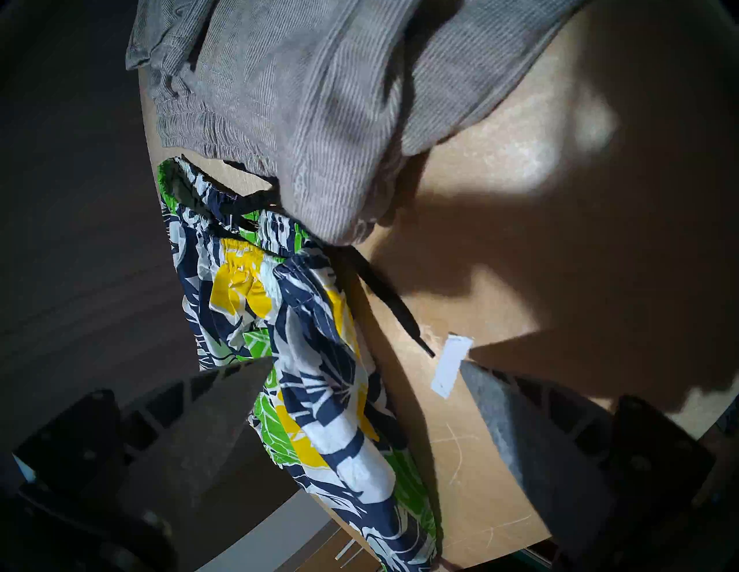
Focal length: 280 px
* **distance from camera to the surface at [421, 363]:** 14.9 centimetres
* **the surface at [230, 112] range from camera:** 13.1 centimetres
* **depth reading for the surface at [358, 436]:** 13.7 centimetres
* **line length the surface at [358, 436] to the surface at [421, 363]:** 4.9 centimetres
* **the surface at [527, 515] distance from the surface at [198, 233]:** 33.5 centimetres
